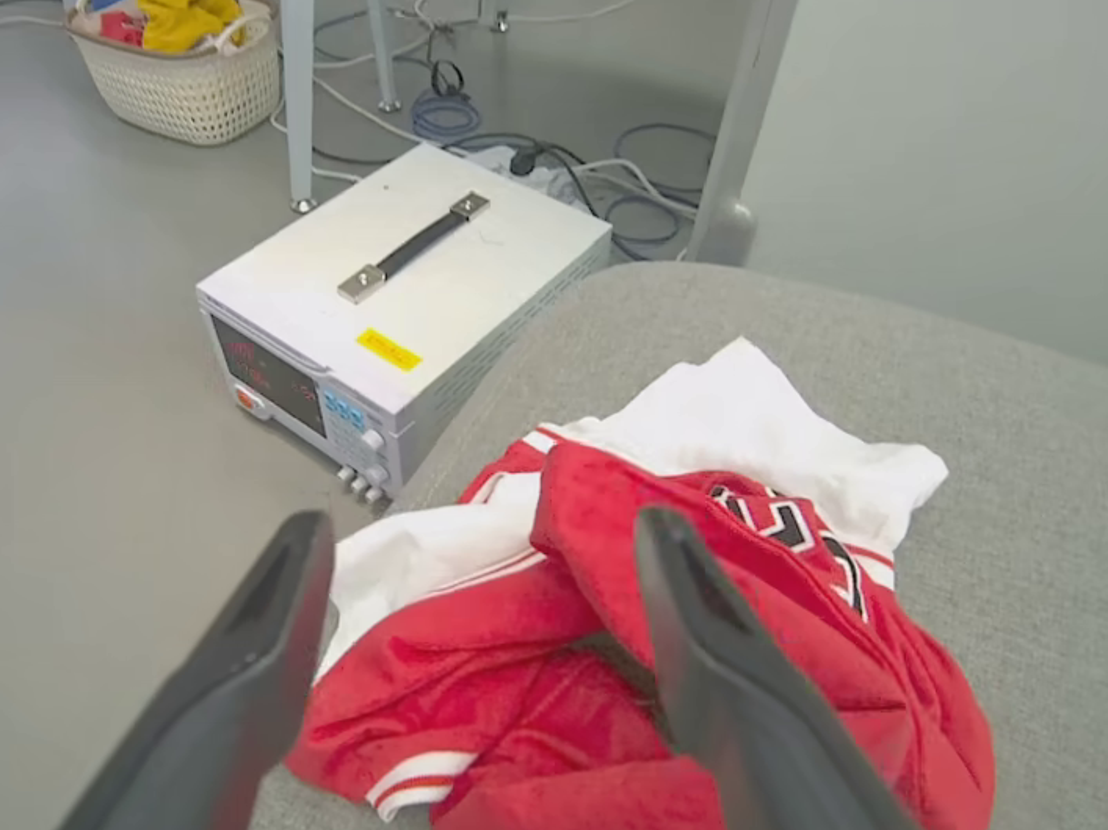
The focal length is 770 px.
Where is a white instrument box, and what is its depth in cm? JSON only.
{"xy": [408, 303], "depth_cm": 69.5}
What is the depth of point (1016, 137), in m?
0.513
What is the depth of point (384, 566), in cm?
29.2
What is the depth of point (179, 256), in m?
1.014
